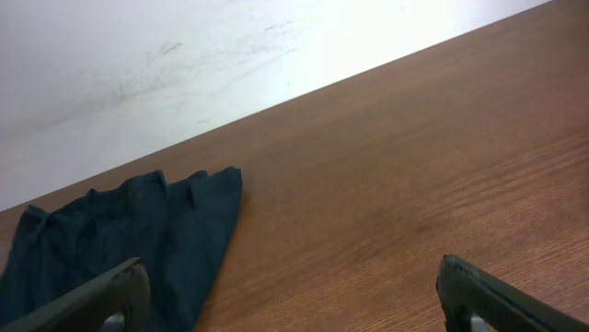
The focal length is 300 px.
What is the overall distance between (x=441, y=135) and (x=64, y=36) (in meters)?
0.59

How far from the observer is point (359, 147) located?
0.43 meters

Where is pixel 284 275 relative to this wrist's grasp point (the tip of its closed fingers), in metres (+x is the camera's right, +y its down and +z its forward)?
(-0.010, 0.073, 0.198)

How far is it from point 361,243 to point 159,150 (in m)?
0.47

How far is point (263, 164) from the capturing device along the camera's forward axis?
0.46 m

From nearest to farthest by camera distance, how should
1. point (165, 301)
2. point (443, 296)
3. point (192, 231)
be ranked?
point (443, 296) → point (165, 301) → point (192, 231)

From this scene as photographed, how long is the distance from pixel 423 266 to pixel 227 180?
258mm

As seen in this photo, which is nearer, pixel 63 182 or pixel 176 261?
pixel 176 261

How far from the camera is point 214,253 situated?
322 millimetres

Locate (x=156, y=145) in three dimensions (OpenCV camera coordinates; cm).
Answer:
(-28.0, -4.3, 60.1)

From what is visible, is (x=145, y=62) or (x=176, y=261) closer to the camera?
(x=176, y=261)

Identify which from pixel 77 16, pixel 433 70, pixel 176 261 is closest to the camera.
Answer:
pixel 176 261

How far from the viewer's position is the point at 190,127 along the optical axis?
1.978ft

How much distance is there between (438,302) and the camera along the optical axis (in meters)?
0.23

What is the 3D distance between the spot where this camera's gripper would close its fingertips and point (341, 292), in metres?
0.19

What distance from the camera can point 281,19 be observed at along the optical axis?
54.8 centimetres

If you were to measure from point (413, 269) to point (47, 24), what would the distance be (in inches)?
24.08

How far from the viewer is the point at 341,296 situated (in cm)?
26.0

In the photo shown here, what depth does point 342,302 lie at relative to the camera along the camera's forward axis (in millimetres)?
255

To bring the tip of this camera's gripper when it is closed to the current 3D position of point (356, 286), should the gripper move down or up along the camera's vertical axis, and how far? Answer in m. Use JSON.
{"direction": "down", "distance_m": 0.072}

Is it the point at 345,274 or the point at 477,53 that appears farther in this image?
the point at 477,53

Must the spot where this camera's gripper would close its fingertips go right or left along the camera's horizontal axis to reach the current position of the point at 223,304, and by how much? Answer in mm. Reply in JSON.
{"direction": "left", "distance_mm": 68}

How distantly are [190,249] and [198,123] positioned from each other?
34.8 cm

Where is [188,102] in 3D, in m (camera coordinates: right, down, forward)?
(-0.208, -0.123, 0.578)

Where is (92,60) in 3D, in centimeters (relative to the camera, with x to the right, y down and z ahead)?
(-34.2, -17.9, 49.8)

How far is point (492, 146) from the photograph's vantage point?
357 mm

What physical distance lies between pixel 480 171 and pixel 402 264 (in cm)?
14.9
